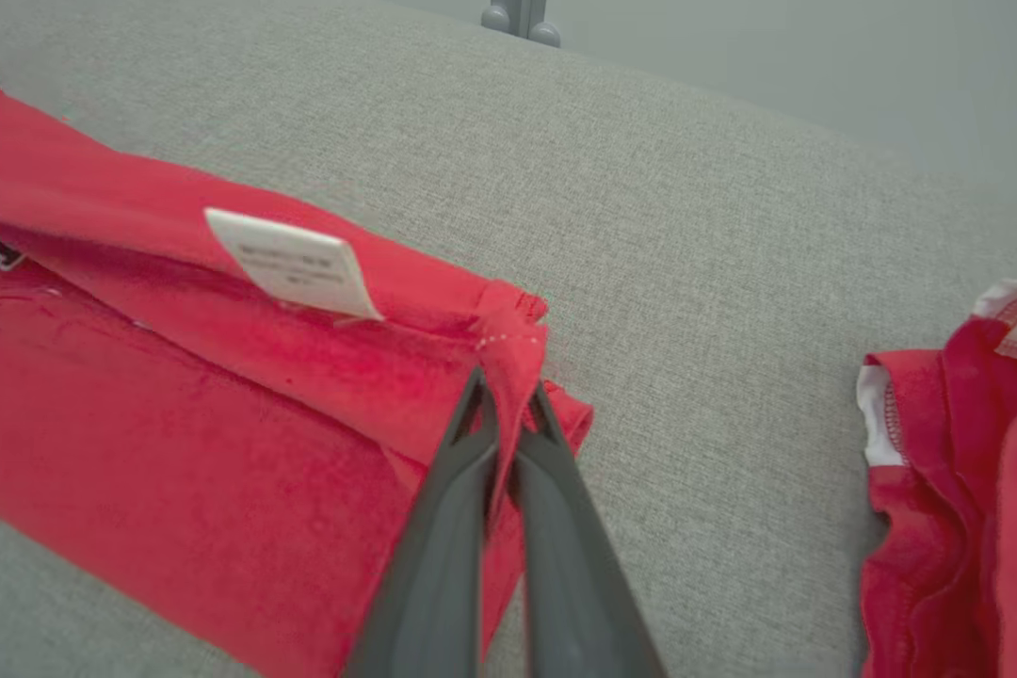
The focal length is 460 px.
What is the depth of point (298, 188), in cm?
21.8
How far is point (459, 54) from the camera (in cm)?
29.6
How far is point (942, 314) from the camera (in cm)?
20.8
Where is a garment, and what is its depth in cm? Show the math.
Position in the image: (188, 425)
Edges: (47, 546), (220, 179)
Apparent span = sqrt((220 - 47)^2 + (546 - 179)^2) = 406 px
True span: about 15.0 cm
Depth = focal length * true span / apparent span = 460 * 15.0 / 406 = 17.0 cm
